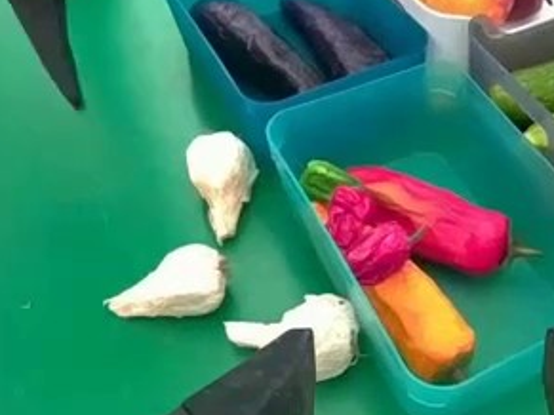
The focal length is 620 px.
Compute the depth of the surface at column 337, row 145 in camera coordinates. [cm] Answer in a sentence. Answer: Relative to the camera, the surface at column 337, row 145 sits at a depth of 38.4 cm.
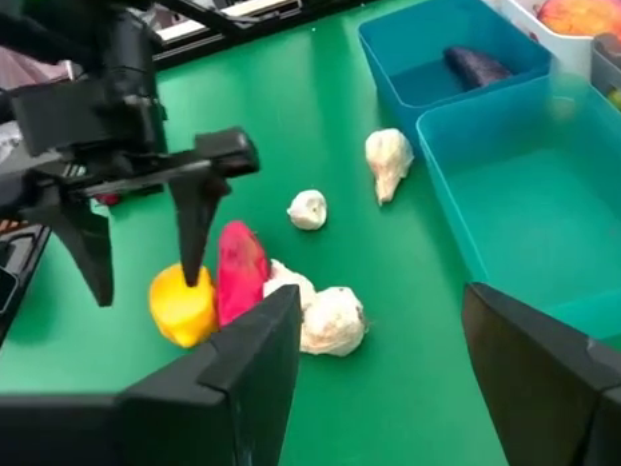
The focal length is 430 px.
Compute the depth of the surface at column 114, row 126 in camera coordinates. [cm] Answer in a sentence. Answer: Relative to the camera, the surface at column 114, row 126 sits at a depth of 25.5 cm.
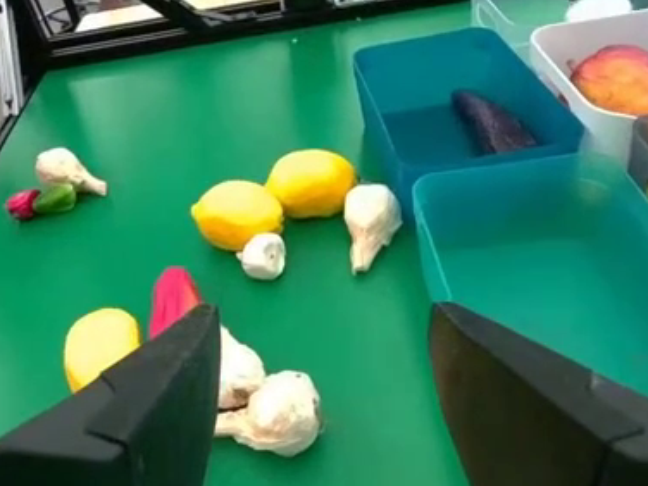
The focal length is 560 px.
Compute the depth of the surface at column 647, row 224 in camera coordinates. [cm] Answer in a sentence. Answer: Relative to the camera, the surface at column 647, row 224 sits at a depth of 33.8 cm.
